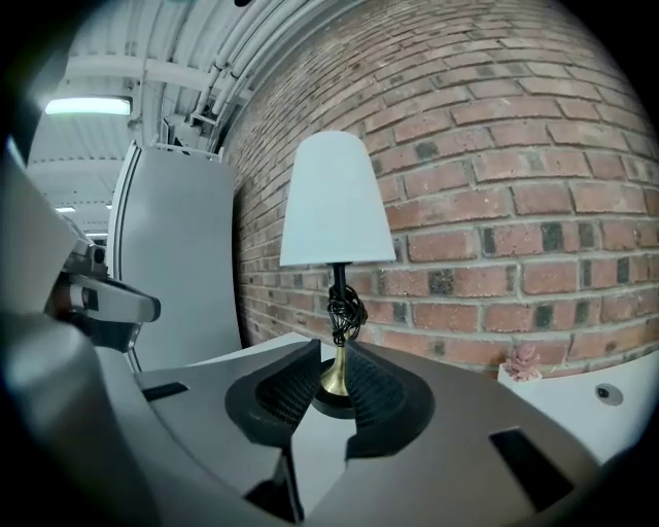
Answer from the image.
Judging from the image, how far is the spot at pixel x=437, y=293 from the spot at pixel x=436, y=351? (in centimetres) 10.6
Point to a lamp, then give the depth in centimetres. x=334, y=200, 15.6cm
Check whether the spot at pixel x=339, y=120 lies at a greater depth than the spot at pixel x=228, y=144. No.
